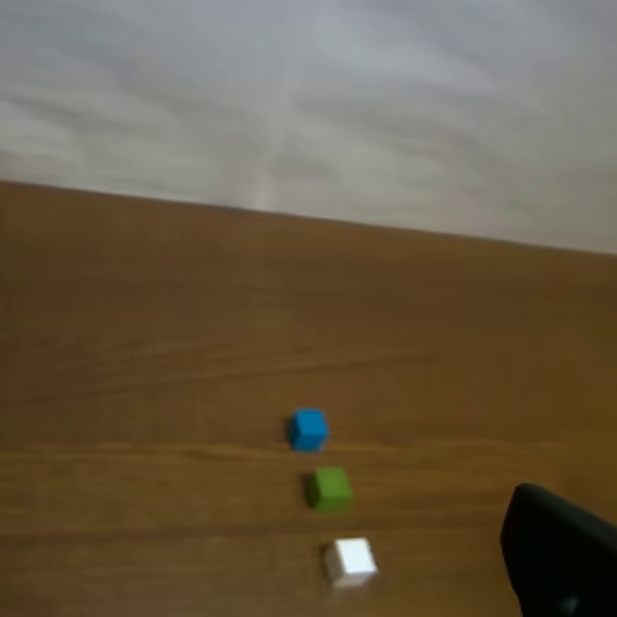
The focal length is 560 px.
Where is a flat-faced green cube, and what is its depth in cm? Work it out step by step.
Pixel: (328, 485)
Opposite edges: (307, 490), (352, 490)
Size in pixels = 352 - 307 = 45 px
Actual size ≈ 3.7 cm
Distance from the camera = focal length * actual size / size in pixels = 560 * 3.7 / 45 = 46.0 cm
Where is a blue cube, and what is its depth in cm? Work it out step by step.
Pixel: (307, 434)
Opposite edges: (306, 449), (311, 408)
Size in pixels = sqrt((311 - 306)^2 + (449 - 408)^2) = 41 px
Actual size ≈ 3.7 cm
Distance from the camera = focal length * actual size / size in pixels = 560 * 3.7 / 41 = 50.5 cm
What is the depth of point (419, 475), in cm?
52.7
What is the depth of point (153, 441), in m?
0.479
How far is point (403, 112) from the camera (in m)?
0.726
